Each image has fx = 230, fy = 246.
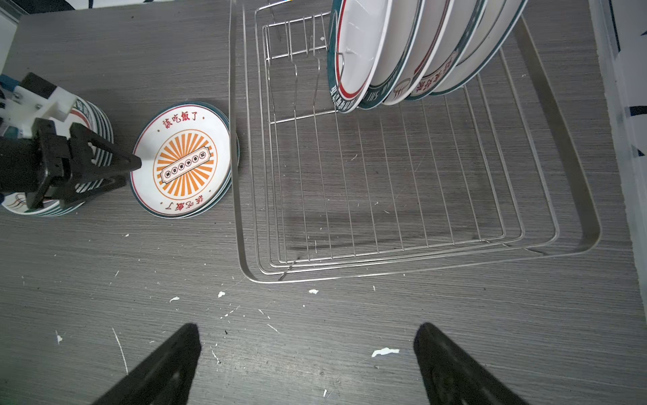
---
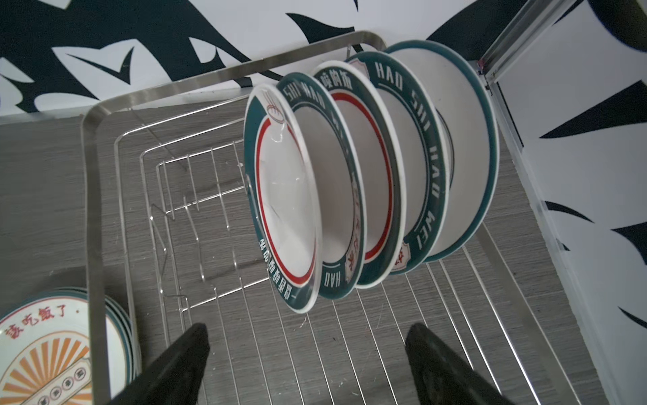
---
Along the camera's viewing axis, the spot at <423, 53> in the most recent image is 6 inches out.
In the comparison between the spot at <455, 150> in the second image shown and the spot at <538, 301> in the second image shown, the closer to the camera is the spot at <455, 150> in the second image shown.
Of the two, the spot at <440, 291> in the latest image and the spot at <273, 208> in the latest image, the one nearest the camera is the spot at <273, 208> in the latest image.
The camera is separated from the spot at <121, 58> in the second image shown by 12 inches.
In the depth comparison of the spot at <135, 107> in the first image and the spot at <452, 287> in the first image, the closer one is the spot at <452, 287> in the first image.
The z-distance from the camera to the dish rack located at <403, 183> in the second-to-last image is 13 inches.
